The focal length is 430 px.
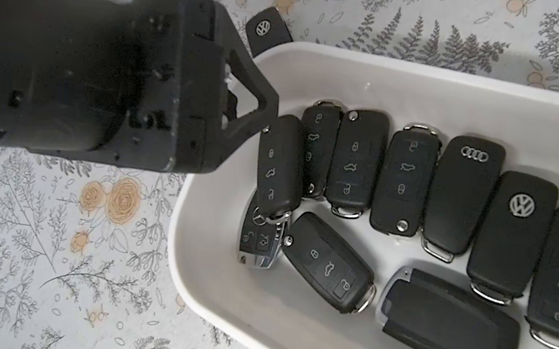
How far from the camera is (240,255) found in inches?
12.14

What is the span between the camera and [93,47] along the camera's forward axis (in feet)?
0.51

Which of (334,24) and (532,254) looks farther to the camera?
(334,24)

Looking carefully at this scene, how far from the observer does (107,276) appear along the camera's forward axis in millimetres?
379

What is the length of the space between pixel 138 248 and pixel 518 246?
0.946 ft

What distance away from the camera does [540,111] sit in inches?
7.94

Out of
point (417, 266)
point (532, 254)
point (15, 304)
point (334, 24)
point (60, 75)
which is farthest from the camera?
point (15, 304)

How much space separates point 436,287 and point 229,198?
14.9 cm

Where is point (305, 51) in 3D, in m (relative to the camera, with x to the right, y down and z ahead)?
(0.017, -0.071, 0.269)

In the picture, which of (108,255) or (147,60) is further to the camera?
(108,255)

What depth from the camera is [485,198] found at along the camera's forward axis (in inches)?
9.28

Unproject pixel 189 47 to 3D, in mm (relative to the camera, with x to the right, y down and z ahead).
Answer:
(-31, -42, 157)

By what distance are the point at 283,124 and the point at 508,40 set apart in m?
0.16

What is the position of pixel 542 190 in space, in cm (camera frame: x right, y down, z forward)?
(14.5, 0.8, 22.6)

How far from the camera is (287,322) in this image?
11.17 inches

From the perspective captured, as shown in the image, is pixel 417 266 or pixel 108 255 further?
pixel 108 255

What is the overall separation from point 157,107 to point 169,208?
22.0cm

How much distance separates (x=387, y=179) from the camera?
26.8cm

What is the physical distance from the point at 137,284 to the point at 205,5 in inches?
10.27

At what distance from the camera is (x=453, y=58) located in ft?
0.95

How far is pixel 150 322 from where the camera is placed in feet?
1.14

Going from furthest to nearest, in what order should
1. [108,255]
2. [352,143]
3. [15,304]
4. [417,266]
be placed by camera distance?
1. [15,304]
2. [108,255]
3. [352,143]
4. [417,266]
